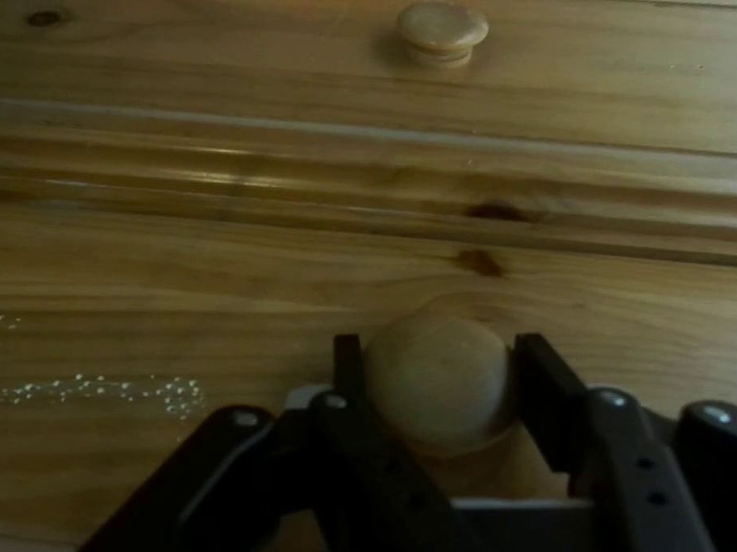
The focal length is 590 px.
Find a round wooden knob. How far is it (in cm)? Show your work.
Pixel: (440, 29)
Endpoints: (399, 34), (486, 34)
Size in the image = 486 - 399 = 87 px
Actual size ≈ 4.3 cm
Depth = focal length · actual size / size in the image = 590 · 4.3 / 87 = 29.2 cm
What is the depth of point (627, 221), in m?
0.221
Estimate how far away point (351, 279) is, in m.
0.207
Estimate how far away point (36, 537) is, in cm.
14.9
